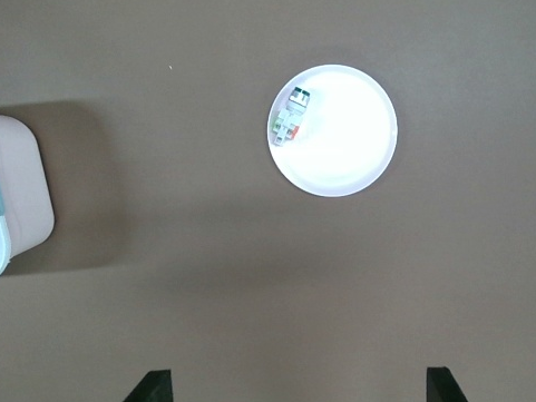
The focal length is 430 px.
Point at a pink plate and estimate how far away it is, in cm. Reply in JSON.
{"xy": [354, 147], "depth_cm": 62.7}
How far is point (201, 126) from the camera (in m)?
0.63
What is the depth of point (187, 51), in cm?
61.4
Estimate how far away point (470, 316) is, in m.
0.68
